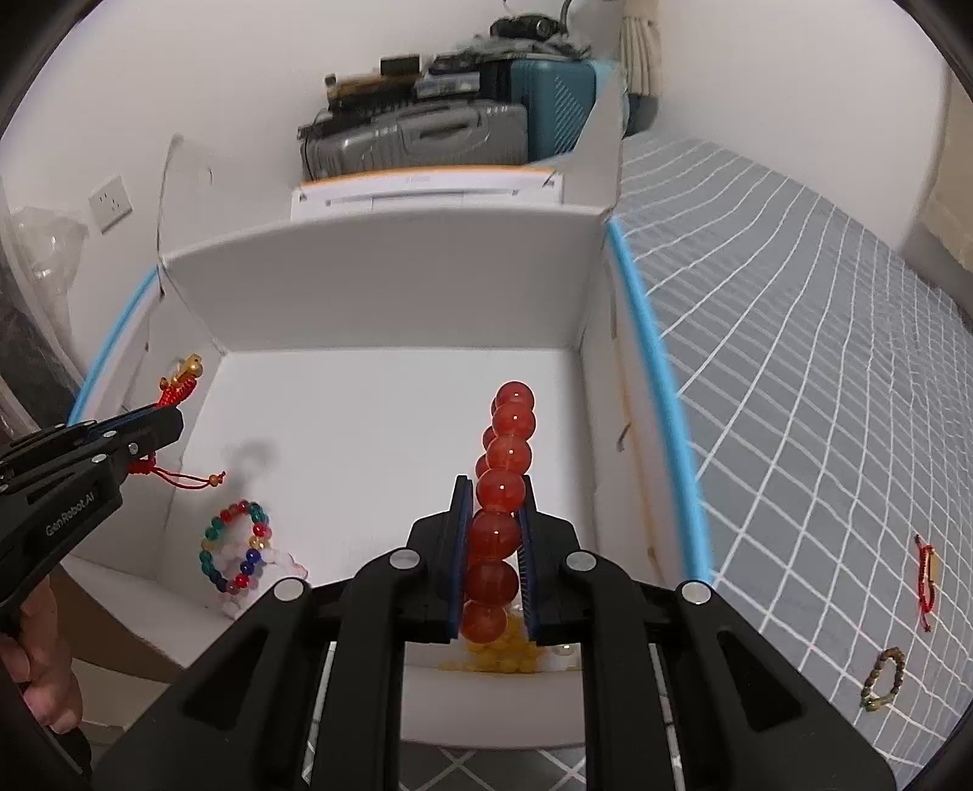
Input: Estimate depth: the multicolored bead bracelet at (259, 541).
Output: 190 millimetres.
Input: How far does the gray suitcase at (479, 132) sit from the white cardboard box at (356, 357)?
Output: 595 millimetres.
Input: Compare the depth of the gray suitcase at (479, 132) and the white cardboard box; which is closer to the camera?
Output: The white cardboard box.
